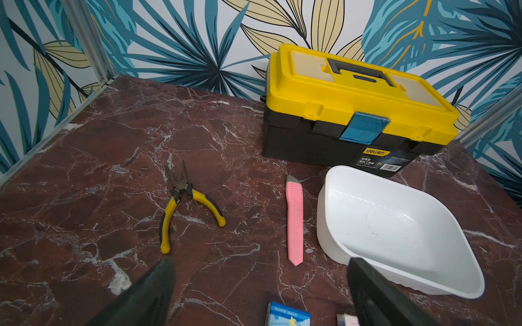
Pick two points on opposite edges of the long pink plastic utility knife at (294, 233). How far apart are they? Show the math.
Actual size ≈ 15.3 cm
Opposite edges: (294, 177), (295, 265)
Size in pixels = √((295 - 294)² + (265 - 177)²) = 88 px
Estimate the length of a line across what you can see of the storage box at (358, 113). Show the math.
Actual size ≈ 35.6 cm
Opposite edges: (266, 98), (457, 130)
Size in pixels = √((457 - 266)² + (130 - 98)²) = 194 px
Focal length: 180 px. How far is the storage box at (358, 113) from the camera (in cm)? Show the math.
Depth = focal length × actual size / size in pixels = 180 × 35.6 / 194 = 33.0 cm
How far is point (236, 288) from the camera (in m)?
0.259
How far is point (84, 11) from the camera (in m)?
0.419
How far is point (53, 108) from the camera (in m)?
0.409
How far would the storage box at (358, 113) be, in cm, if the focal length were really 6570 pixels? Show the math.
Depth = focal length × actual size / size in pixels = 6570 × 35.6 / 194 = 1205.6 cm
